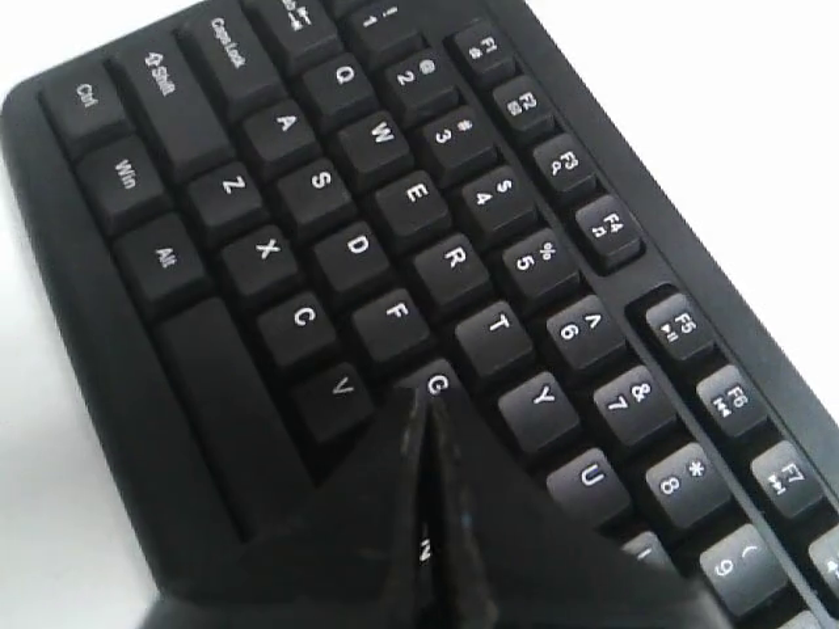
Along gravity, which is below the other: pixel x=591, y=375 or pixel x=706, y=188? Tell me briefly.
It's pixel x=706, y=188.
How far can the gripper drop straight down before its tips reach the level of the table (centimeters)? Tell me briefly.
The drop is 3.8 cm.
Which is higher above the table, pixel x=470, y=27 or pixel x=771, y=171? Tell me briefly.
Pixel x=470, y=27 is higher.
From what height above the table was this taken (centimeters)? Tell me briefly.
The camera is at 16.2 cm.
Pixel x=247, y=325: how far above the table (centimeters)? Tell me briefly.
Its height is 1.6 cm.
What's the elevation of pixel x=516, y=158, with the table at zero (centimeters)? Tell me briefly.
It's 1.9 cm up.
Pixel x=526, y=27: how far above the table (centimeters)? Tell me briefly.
Its height is 2.0 cm.
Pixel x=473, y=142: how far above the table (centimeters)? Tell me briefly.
It's 2.2 cm up.
